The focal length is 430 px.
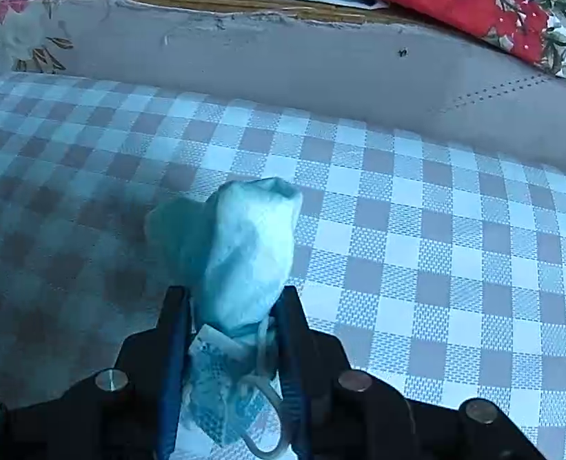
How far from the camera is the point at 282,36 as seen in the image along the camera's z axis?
237mm

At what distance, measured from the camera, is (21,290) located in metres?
0.151

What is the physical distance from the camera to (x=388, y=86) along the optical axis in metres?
0.244

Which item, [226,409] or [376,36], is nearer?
[226,409]

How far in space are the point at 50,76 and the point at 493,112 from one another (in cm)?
28.6

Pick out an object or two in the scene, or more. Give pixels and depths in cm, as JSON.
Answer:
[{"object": "blue face mask", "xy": [243, 261], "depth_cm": 9.6}]

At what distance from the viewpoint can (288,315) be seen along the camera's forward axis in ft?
0.335

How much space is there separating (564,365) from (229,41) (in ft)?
0.826

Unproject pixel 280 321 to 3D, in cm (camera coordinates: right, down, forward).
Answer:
(0.0, 2.2, 10.2)

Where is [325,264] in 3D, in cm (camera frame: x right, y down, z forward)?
(1.7, 1.3, 16.4)

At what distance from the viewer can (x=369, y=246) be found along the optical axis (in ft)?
0.551

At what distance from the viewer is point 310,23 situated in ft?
0.750

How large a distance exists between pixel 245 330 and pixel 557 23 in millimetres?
244

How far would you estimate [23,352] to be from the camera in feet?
0.449

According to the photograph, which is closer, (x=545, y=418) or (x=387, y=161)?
(x=545, y=418)

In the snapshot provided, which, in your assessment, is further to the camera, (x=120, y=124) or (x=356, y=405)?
(x=120, y=124)

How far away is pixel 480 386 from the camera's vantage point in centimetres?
13.6

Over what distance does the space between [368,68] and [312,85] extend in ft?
0.121
